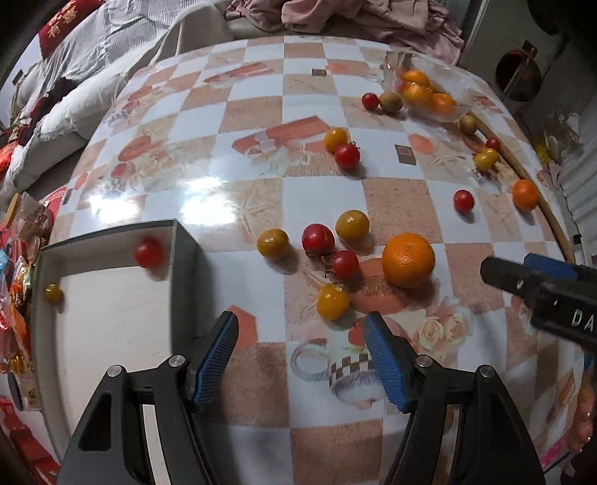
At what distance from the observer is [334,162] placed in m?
0.189

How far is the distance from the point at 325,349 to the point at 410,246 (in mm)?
86

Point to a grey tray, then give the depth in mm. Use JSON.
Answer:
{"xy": [183, 246], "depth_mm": 139}

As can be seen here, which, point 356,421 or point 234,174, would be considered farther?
point 234,174

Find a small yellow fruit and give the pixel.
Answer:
(53, 293)

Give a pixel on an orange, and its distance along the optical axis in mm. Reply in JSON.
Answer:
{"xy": [408, 259], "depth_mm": 131}

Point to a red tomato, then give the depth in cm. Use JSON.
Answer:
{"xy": [149, 253], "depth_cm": 14.2}

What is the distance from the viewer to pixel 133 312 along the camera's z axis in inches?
5.63

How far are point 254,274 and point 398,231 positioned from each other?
0.113 metres

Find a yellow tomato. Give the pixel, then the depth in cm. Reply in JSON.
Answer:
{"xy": [333, 301], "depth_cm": 13.5}

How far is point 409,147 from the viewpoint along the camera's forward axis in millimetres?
198

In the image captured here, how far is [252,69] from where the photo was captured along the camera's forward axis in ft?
0.815

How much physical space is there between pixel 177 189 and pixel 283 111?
13.5cm

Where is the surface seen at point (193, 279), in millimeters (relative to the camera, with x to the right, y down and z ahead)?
(-78, 18, 153)

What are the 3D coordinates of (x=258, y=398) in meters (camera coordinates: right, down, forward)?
(-0.028, 0.097, 0.131)

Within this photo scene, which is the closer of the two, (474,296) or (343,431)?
(343,431)

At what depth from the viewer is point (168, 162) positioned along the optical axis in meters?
0.192

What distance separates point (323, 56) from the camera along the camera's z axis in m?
0.262

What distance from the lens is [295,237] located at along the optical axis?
0.546 feet

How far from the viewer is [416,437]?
0.041 meters

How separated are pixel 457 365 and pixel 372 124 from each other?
24.0 cm
